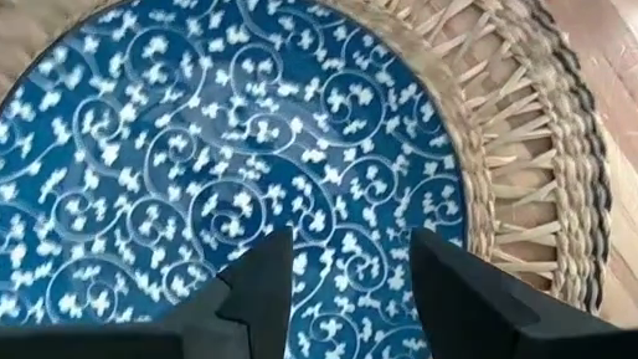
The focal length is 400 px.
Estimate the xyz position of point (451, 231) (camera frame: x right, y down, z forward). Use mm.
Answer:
(66, 26, 199)

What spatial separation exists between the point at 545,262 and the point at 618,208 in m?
0.050

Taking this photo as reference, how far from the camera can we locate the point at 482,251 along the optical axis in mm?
205

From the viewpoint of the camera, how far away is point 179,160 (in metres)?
0.189

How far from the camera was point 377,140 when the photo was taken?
7.71 inches

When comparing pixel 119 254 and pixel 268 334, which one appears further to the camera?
pixel 119 254

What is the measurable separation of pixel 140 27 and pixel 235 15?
0.044 metres

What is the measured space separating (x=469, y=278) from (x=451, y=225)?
0.131 meters

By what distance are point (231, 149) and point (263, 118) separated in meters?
0.021

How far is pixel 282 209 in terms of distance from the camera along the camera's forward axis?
0.633 feet

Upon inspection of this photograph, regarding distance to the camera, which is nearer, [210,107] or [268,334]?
[268,334]

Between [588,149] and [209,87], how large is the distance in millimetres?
199

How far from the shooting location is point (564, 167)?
209mm

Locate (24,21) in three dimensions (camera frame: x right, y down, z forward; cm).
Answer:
(-14.0, -7.5, 18.9)

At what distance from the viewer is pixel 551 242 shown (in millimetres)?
208

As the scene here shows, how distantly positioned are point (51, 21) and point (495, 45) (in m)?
0.220

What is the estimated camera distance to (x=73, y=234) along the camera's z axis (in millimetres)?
186

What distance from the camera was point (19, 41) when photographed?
7.44 inches

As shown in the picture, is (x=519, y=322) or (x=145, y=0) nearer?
(x=519, y=322)

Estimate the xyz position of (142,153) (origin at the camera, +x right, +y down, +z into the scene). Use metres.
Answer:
(-0.083, -0.012, 0.188)

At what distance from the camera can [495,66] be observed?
0.207m
